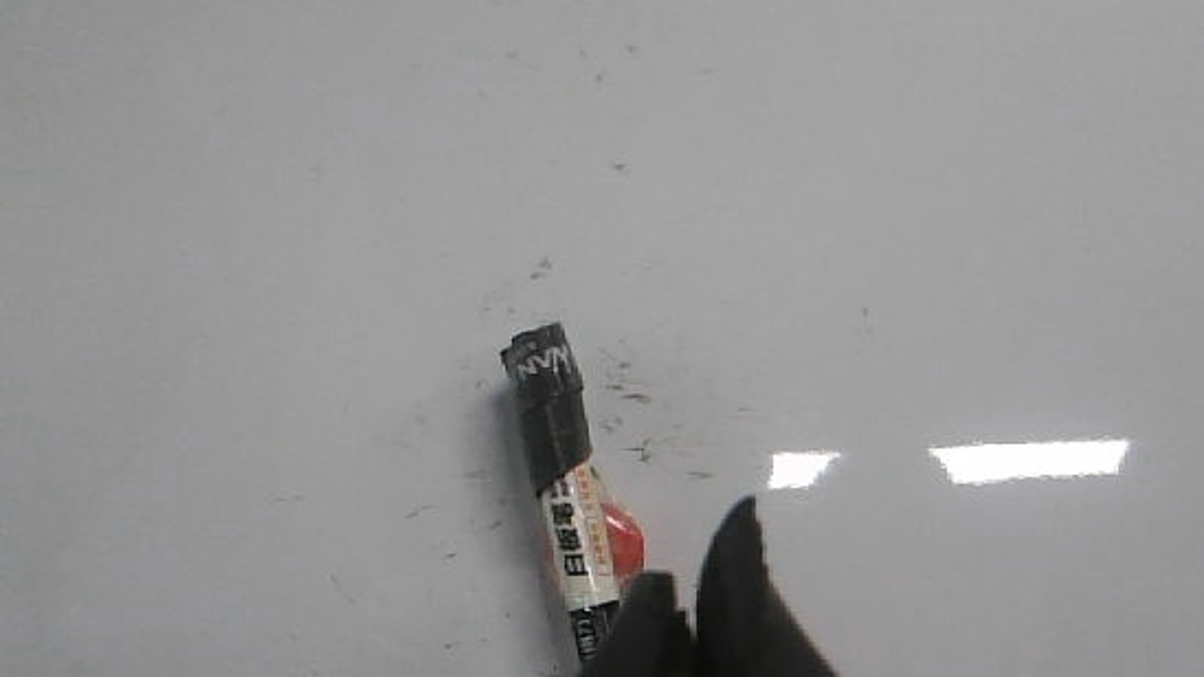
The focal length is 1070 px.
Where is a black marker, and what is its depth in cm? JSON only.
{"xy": [539, 361], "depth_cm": 30.7}
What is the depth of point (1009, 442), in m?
0.34
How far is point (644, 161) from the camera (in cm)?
34.6
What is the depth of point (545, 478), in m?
0.30
